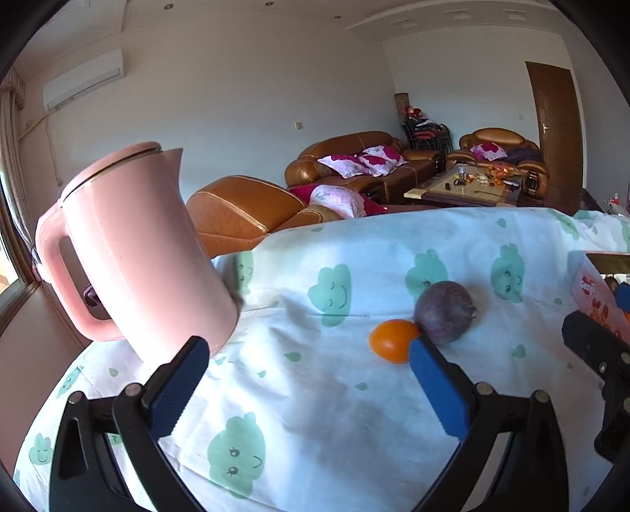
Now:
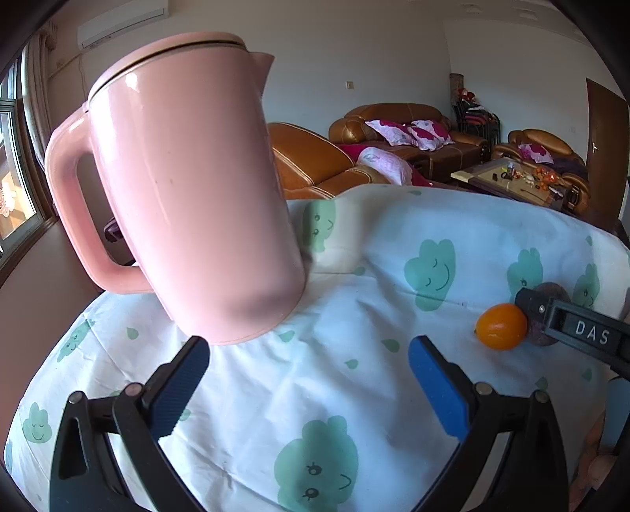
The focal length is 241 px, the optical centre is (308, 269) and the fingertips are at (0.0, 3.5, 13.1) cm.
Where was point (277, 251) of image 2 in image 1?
[205, 299]
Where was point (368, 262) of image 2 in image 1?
[281, 295]
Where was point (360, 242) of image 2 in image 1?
[271, 281]
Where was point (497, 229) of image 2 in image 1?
[387, 242]
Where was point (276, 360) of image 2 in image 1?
[212, 378]
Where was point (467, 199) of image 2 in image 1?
[364, 223]
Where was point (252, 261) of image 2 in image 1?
[187, 308]
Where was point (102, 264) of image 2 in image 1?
[86, 320]
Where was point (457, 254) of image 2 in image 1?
[352, 274]
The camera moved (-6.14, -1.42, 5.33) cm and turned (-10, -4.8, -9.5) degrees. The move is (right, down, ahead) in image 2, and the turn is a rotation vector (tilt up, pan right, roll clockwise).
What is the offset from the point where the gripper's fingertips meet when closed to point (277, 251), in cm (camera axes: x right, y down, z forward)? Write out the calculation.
In image 1: (205, 299)
Lens distortion: too large to triangulate
Depth by eye ≈ 18.0 cm
Right of the camera = (x - centre x) × depth / focal length = (277 - 308) × 18.0 / 241 = -2.3 cm
Down from the camera = (y - centre y) × depth / focal length = (251 - 269) × 18.0 / 241 = -1.3 cm
From the fingertips = (right, down, depth) - fingertips = (-2.3, -1.3, 18.0) - (0.0, 3.5, 13.1) = (-2.3, -4.8, 4.9) cm
Between the fingers? no
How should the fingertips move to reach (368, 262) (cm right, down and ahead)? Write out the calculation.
In image 1: (281, 295)
Lens distortion: small
Corrected for the turn = (281, 295) rotated by (10, 4.8, 9.5) degrees = (301, 250)
Shift in x = 301 - 368 = -67 px
Pixels from centre = 301 - 308 = -7 px
Depth = (focal length × move right - pixels from centre × move ahead) / shift = (241 × (-6.14) - (-7) × 5.33) / (-67) = (-1479.74 - (-37.31)) / (-67) = -1442.43 / (-67) = 21.5 cm
Right of the camera ≈ 5.5 cm
Down from the camera ≈ -0.7 cm
From the fingertips = (right, down, depth) - fingertips = (5.5, -0.7, 21.5) - (0.0, 3.5, 13.1) = (5.5, -4.2, 8.4) cm
Between the fingers? no
